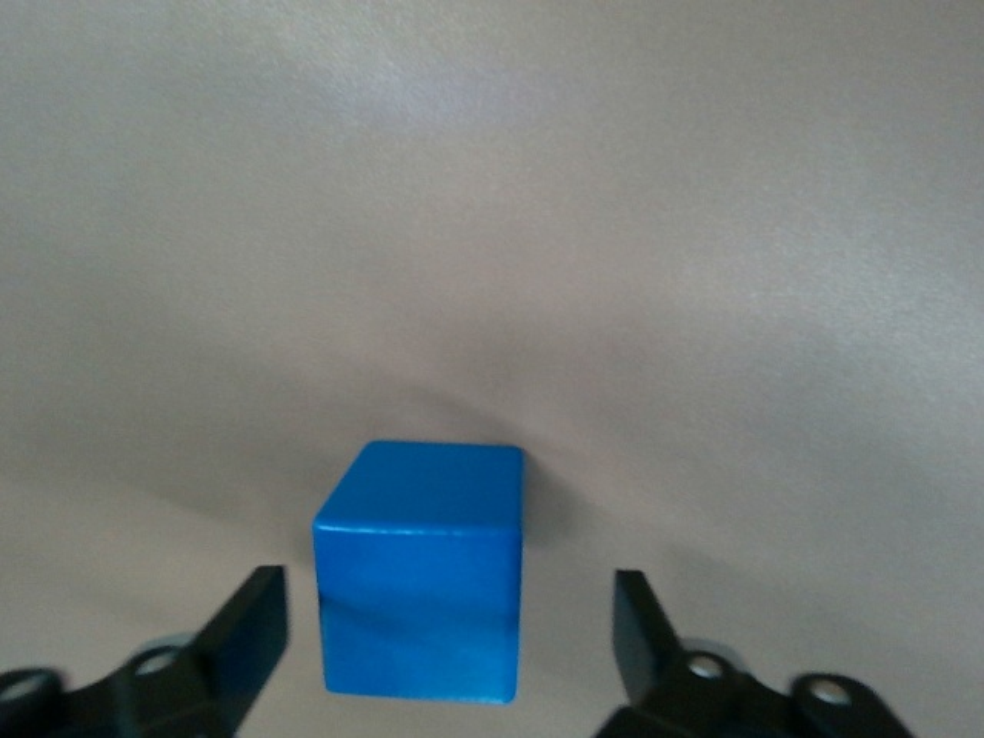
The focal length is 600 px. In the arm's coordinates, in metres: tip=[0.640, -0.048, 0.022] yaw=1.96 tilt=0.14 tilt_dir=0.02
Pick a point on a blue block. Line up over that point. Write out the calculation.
Blue block: pixel (418, 529)
Where the gripper would land: (456, 587)
Offset right in the image ≈ -0.005 m
Offset up in the image ≈ 0.029 m
Image right, in the arm's axes = (cos(yaw), sin(yaw)) = (cos(1.96), sin(1.96)) = (-0.379, 0.925)
Image up, in the arm's axes = (-sin(yaw), cos(yaw)) = (-0.925, -0.379)
Move = offset right * image right + offset up * image up = -0.005 * (-0.379, 0.925) + 0.029 * (-0.925, -0.379) = (-0.025, -0.016) m
New position = tip + move = (0.640, -0.048) + (-0.025, -0.016) = (0.615, -0.064) m
Distance to move = sqrt((-0.025)^2 + (-0.016)^2) = 0.030 m
Already lined up (within 0.02 m)? 0.030 >= 0.02, so no
